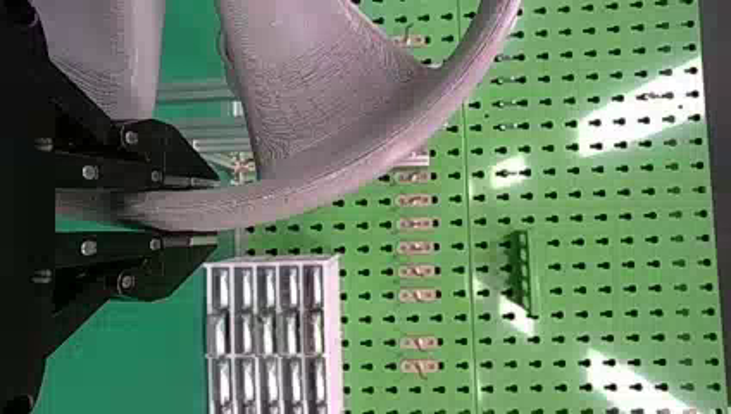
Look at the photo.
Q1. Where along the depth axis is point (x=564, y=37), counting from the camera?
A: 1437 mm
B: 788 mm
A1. B

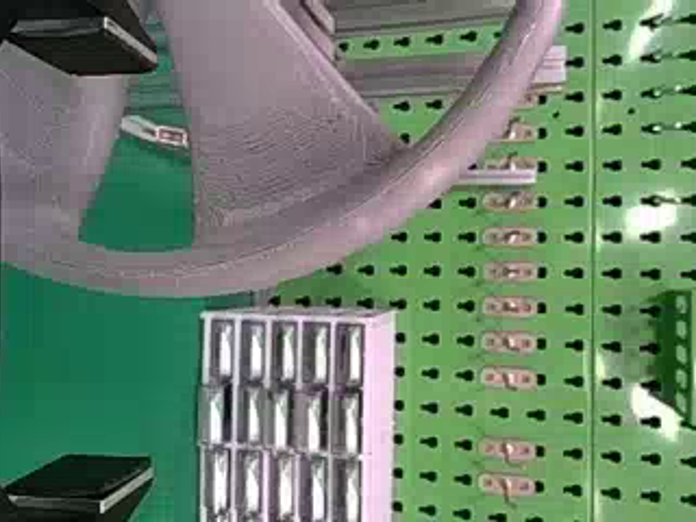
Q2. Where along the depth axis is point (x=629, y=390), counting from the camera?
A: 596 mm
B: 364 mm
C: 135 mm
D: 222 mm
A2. A

